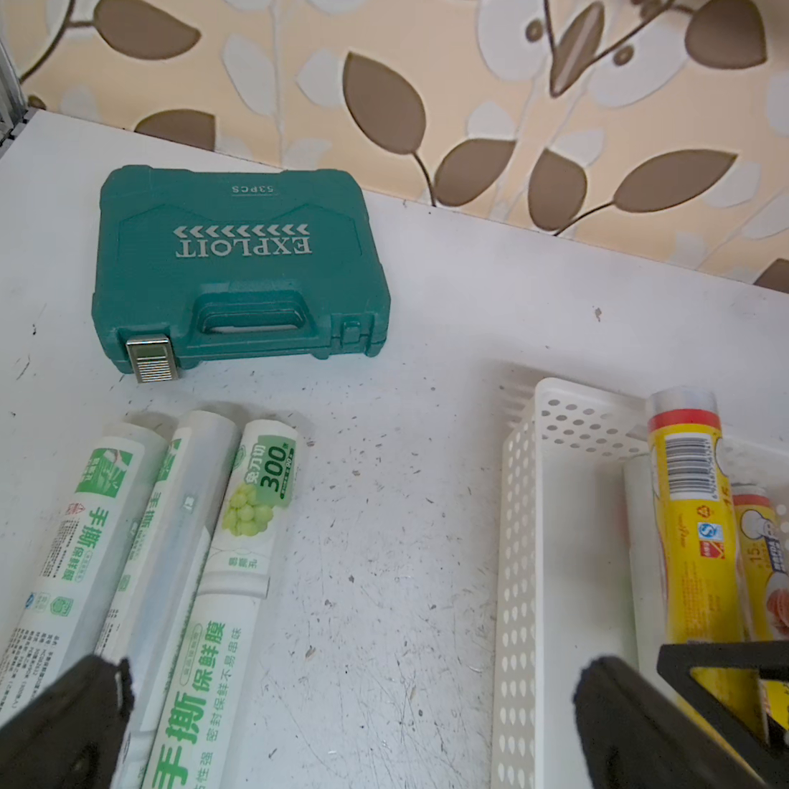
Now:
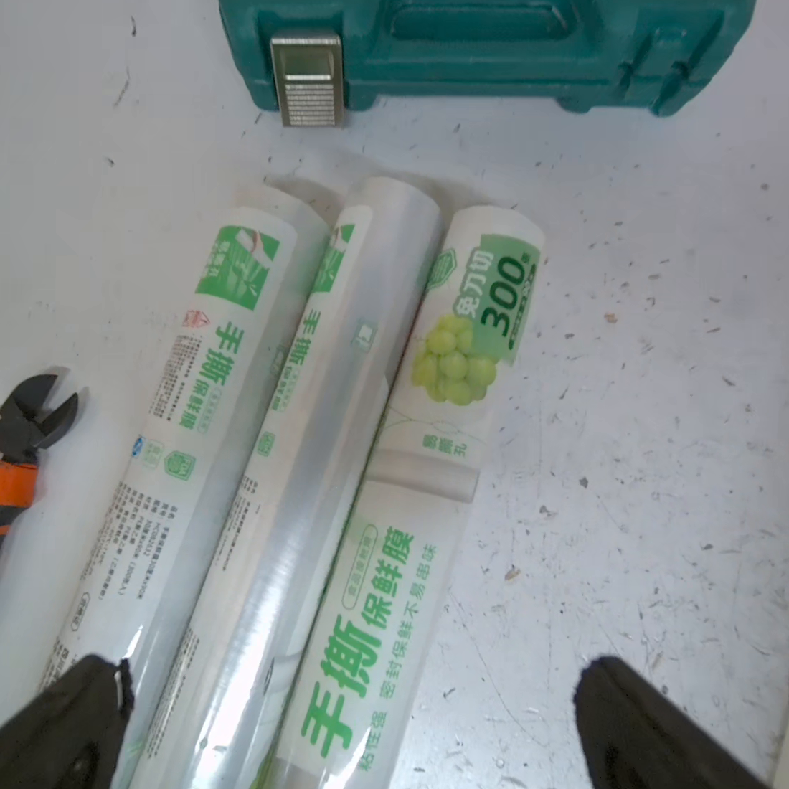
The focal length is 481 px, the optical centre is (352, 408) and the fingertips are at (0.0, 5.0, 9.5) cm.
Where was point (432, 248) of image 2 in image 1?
[233, 446]
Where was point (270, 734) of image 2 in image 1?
out of view
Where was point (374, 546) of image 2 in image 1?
[200, 637]
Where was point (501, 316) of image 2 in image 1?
[273, 480]
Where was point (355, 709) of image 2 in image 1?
[189, 754]
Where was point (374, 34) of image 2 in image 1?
[190, 334]
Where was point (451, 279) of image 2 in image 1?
[243, 463]
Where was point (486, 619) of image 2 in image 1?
[295, 689]
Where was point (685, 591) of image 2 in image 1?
[423, 639]
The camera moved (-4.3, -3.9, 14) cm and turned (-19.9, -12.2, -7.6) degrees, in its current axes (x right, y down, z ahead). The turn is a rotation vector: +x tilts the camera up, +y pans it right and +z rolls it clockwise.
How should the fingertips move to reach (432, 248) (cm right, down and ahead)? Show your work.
Match in image 1: (233, 446)
Lens distortion: small
Corrected for the turn = (233, 446) rotated by (19.9, 12.2, 7.6) degrees = (343, 267)
Shift in x = 343 - 432 = -89 px
Pixels from centre = 343 - 352 = -9 px
Depth = (focal length * move right - pixels from centre * move ahead) / shift = (481 * (-4.3) - (-9) * 14) / (-89) = (-2068.3 - (-126)) / (-89) = -1942.3 / (-89) = 21.8 cm
Right of the camera ≈ 3.6 cm
Down from the camera ≈ -6.8 cm
Offset = (right, down, depth) - fingertips = (3.6, -6.8, 21.8) - (0.0, 5.0, 9.5) = (3.6, -11.8, 12.3) cm
Between the fingers? no
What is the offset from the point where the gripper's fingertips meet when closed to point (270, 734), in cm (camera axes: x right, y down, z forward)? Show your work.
Match in image 1: out of view, so can't triangulate
Depth ≈ 18.6 cm
Right of the camera ≈ -3.2 cm
Down from the camera ≈ 11.8 cm
Offset = (right, down, depth) - fingertips = (-3.2, 11.8, 18.6) - (0.0, 5.0, 9.5) = (-3.2, 6.8, 9.1) cm
Between the fingers? no
